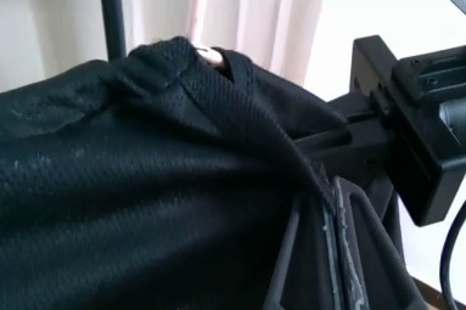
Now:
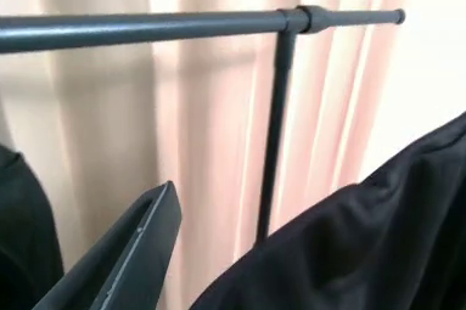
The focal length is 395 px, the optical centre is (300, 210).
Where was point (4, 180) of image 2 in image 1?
out of view
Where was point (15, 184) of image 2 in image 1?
out of view
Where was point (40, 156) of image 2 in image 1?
out of view
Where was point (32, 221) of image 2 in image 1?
out of view
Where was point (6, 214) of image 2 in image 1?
out of view
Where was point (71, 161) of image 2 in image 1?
out of view
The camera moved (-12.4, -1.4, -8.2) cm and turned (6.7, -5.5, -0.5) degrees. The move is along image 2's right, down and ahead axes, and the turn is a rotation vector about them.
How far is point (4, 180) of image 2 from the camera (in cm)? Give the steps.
In image 1: out of view, so can't triangulate
Estimated depth ~ 37.3 cm
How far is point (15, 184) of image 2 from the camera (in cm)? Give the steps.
In image 1: out of view, so can't triangulate
Estimated depth ~ 39.1 cm
